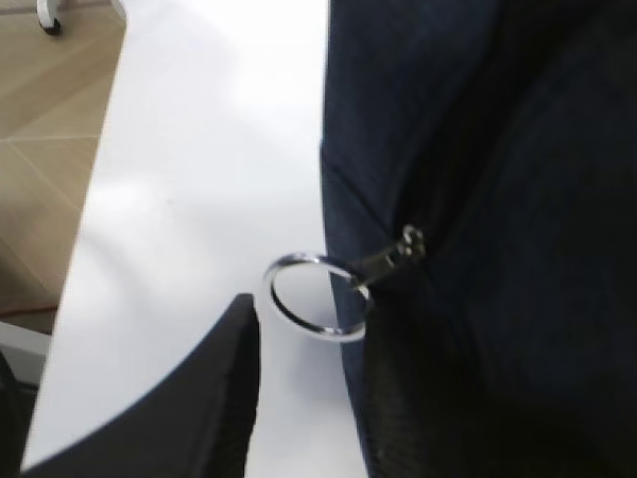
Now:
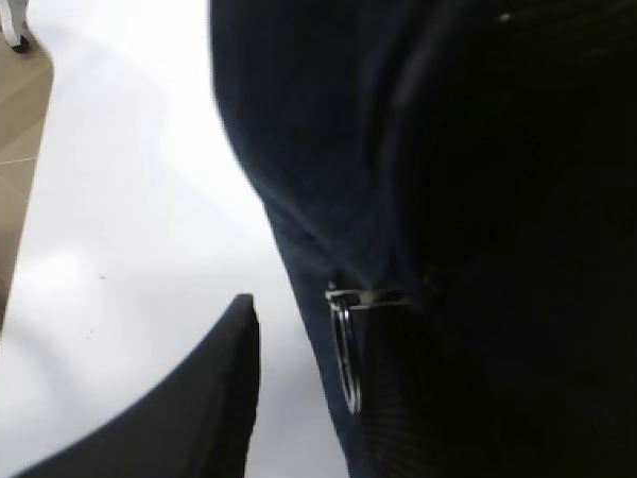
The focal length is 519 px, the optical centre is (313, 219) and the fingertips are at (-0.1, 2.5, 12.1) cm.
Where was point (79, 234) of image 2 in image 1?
[148, 163]
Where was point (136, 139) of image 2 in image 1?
[203, 87]
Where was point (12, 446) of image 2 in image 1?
[85, 346]
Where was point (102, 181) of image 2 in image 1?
[170, 119]
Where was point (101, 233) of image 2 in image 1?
[168, 164]
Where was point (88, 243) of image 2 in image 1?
[157, 172]
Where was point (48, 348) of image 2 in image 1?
[119, 258]
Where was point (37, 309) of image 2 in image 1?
[109, 225]
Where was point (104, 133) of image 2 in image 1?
[173, 78]
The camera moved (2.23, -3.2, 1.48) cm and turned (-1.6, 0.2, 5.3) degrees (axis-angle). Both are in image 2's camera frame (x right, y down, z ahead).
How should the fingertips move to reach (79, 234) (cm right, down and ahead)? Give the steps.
Same point in image 1: (148, 163)
Lens distortion: small
Without the rotation = (148, 163) rotated by (1.6, -0.2, -5.3) degrees = (140, 164)
Shift in y = 164 - 234 = -70 px
Pixels from centre = 164 - 219 = -55 px
Depth = (focal length * move down - pixels from centre * move ahead) / shift = (519 * (-3.2) - (-55) * 1.48) / (-70) = (-1660.8 - (-81.4)) / (-70) = -1579.4 / (-70) = 22.6 cm
Right of the camera = (x - centre x) * depth / focal length = (79 - 313) * 22.6 / 519 = -10.2 cm
Down from the camera = (y - centre y) * depth / focal length = (234 - 219) * 22.6 / 519 = 0.7 cm
Offset = (right, down, depth) - fingertips = (-10.2, 0.7, 22.6) - (-0.1, 2.5, 12.1) = (-10.1, -1.8, 10.5) cm
Would closing now pinch that exact spot? no
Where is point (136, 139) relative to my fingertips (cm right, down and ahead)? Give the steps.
Same point in image 1: (203, 87)
Lens distortion: small
Without the rotation = (203, 87) rotated by (1.6, -0.2, -5.3) degrees = (188, 82)
Shift in y = 82 - 139 = -57 px
Pixels from centre = 82 - 219 = -137 px
Depth = (focal length * move down - pixels from centre * move ahead) / shift = (519 * (-3.2) - (-137) * 1.48) / (-57) = (-1660.8 - (-202.76)) / (-57) = -1458.04 / (-57) = 25.6 cm
Right of the camera = (x - centre x) * depth / focal length = (136 - 313) * 25.6 / 519 = -8.7 cm
Down from the camera = (y - centre y) * depth / focal length = (139 - 219) * 25.6 / 519 = -3.9 cm
Offset = (right, down, depth) - fingertips = (-8.7, -3.9, 25.6) - (-0.1, 2.5, 12.1) = (-8.6, -6.4, 13.5) cm
Would closing now pinch that exact spot? no
